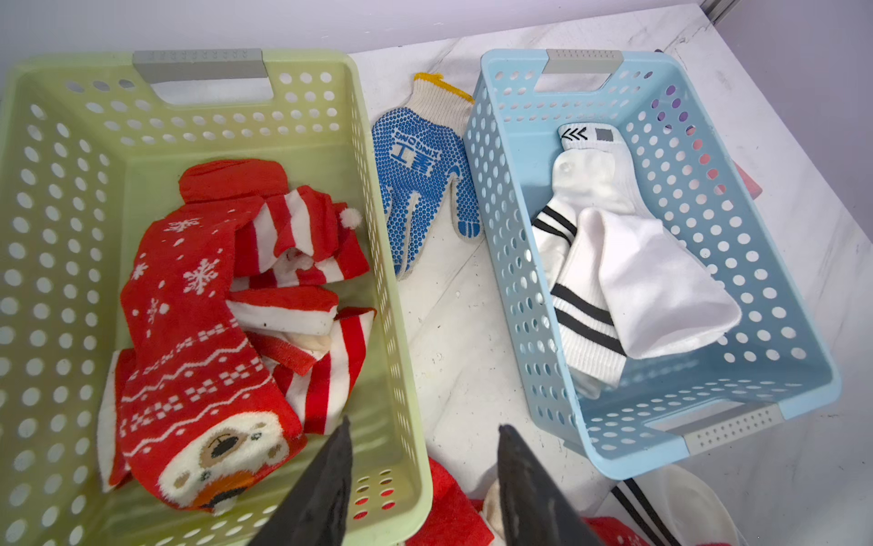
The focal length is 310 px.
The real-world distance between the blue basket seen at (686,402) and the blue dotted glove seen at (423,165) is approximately 11.4 in.
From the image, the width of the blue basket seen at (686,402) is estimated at 8.7 in.
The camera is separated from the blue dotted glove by 12.0 in.
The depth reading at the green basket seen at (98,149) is 9.2 in.
